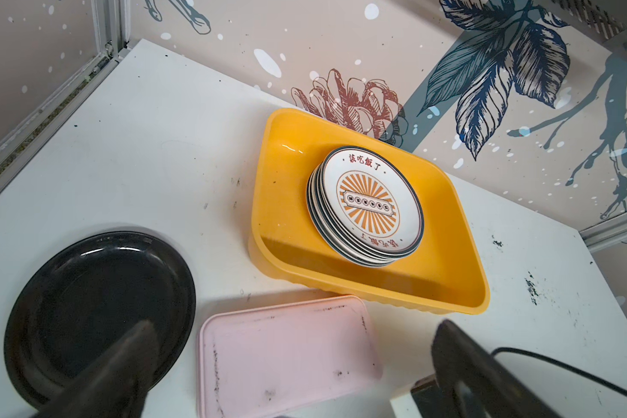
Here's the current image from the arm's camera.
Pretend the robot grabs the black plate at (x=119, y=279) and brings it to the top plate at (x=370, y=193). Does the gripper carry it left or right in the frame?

Right

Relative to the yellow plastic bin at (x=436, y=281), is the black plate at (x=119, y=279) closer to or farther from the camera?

Closer

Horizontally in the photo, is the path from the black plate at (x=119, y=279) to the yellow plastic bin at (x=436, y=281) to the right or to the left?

Right

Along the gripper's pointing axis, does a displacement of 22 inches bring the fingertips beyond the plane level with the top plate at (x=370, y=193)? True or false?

True

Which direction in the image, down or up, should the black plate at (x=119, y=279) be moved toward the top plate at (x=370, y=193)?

Up

